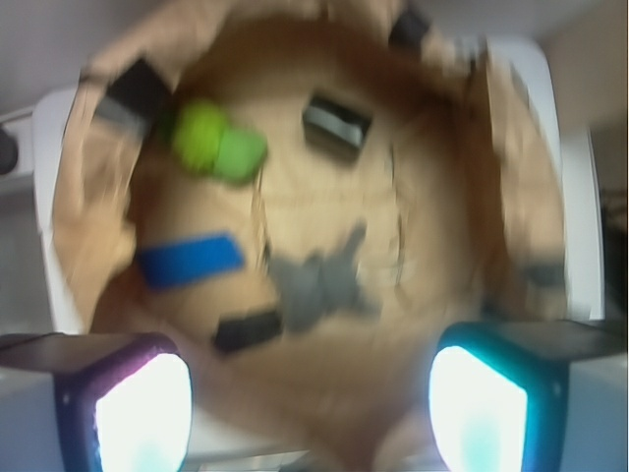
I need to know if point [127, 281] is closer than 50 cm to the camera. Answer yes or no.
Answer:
Yes
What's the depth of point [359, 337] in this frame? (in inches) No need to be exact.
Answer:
Approximately 10 in
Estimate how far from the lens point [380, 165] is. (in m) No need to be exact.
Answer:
Approximately 0.24 m
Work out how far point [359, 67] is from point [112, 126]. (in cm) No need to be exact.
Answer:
Approximately 17 cm
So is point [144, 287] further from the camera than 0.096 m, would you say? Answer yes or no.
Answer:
Yes
